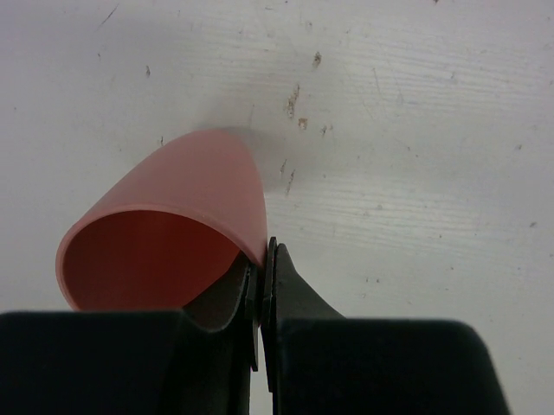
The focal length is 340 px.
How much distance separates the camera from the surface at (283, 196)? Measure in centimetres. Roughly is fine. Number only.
24
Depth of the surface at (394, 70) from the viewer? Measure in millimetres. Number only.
199
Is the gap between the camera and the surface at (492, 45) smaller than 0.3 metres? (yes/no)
yes
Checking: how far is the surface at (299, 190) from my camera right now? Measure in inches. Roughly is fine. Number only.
9
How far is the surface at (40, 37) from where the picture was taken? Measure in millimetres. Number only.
215
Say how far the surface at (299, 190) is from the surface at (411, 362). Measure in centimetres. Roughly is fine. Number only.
20
